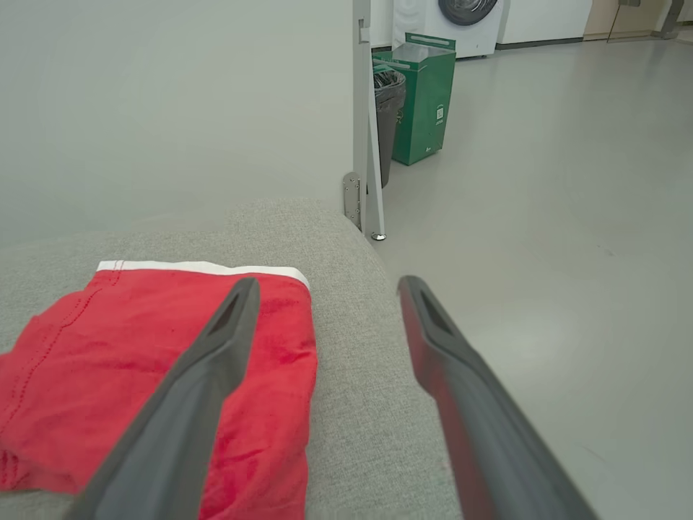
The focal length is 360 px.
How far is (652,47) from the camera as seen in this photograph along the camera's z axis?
276.9 cm

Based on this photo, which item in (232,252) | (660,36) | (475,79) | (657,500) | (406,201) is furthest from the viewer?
(660,36)

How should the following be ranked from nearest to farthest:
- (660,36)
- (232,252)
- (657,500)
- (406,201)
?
1. (232,252)
2. (657,500)
3. (406,201)
4. (660,36)

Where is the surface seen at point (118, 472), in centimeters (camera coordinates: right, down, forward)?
(-3.5, 3.3, 5.2)

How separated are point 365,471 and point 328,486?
21 millimetres

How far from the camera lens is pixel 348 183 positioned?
729 mm

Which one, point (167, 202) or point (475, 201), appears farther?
point (475, 201)

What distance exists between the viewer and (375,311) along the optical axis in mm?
273

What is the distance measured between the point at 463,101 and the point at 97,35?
1.739m

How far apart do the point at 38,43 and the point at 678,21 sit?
13.040ft

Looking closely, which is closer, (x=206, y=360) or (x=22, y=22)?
(x=206, y=360)

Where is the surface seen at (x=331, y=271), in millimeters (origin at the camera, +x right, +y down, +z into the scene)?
(-12, 9, 300)

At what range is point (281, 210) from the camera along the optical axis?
1.206 ft

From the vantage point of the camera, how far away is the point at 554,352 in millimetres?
745

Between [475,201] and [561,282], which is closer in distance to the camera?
[561,282]

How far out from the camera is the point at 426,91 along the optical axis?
1113 mm

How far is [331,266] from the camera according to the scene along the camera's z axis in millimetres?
305

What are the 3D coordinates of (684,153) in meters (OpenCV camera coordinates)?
(1.319, -0.416, 1.440)

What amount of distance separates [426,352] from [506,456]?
0.027 meters

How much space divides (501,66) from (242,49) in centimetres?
237.4

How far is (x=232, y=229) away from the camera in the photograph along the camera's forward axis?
324 mm

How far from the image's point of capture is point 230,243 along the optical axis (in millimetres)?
306

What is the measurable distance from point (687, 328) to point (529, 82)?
69.41 inches
